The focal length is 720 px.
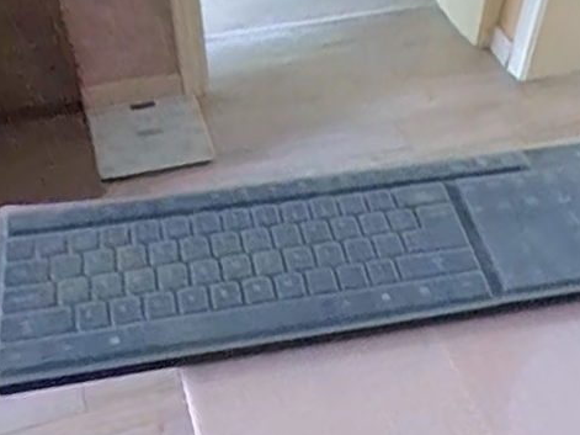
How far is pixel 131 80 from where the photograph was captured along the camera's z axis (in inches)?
78.82

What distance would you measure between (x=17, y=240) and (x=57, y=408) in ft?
2.890

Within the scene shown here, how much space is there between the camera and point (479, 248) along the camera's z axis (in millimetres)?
444

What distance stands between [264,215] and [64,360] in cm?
15.0

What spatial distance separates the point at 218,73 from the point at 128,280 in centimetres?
155.3

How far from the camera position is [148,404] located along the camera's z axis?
1.245 m

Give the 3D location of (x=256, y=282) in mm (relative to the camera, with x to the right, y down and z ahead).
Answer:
(-20, 39, 428)

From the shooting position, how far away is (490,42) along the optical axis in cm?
192.2

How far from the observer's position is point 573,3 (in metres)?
1.775

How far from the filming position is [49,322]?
1.353 feet

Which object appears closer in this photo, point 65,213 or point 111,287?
point 111,287

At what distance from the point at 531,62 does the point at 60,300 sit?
1.712 metres

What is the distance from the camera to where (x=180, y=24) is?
1.598 m

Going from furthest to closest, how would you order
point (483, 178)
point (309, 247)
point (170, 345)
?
point (483, 178) > point (309, 247) > point (170, 345)

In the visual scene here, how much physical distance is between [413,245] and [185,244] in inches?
5.59

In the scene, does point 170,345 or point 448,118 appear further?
point 448,118

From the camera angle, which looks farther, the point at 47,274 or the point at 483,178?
the point at 483,178

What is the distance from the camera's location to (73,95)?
1.661 metres

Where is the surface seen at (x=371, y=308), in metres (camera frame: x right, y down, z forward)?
(0.048, 0.054, 0.420)

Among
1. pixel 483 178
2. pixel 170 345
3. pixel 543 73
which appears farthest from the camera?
pixel 543 73

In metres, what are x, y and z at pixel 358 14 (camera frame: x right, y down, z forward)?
(0.211, -0.616, 2.222)

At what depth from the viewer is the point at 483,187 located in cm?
48.5

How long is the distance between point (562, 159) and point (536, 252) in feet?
0.322
